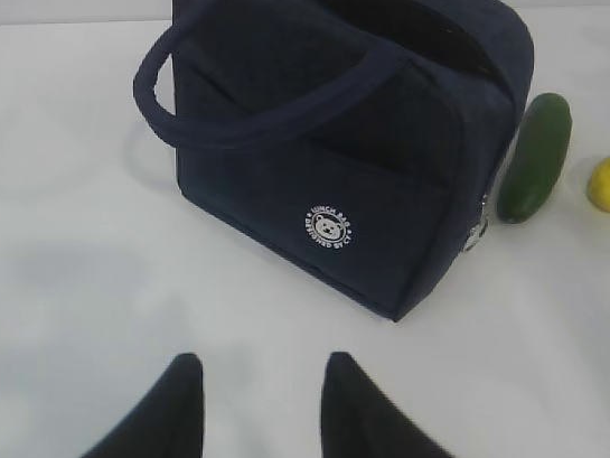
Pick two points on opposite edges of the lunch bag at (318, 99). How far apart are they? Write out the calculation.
Physical size ≈ 20.7 cm
Edge pixels: (169, 27), (493, 183)
Size in the image = sqrt((493 - 169)^2 + (183 - 27)^2) = 360 px
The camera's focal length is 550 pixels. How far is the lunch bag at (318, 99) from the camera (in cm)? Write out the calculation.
Depth = focal length * physical size / size in the image = 550 * 20.7 / 360 = 31.6 cm
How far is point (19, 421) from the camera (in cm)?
34.9
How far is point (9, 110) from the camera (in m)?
0.53
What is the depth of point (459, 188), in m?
0.30
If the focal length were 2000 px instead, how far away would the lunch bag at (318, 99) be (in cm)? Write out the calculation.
Depth = focal length * physical size / size in the image = 2000 * 20.7 / 360 = 115.0 cm
